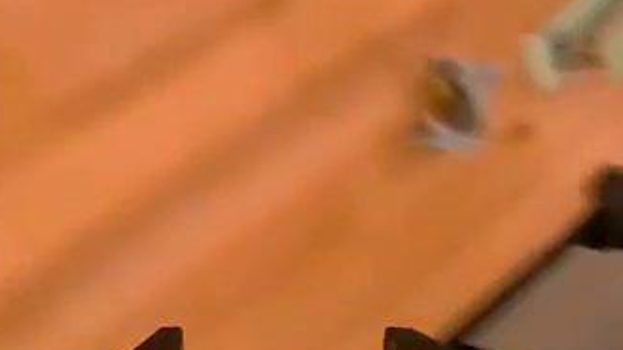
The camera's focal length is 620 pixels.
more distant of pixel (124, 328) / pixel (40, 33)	Pixel (124, 328)
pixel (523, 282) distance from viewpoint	41.8 cm
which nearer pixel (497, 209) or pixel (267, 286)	Pixel (267, 286)
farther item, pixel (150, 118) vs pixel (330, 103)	Pixel (330, 103)
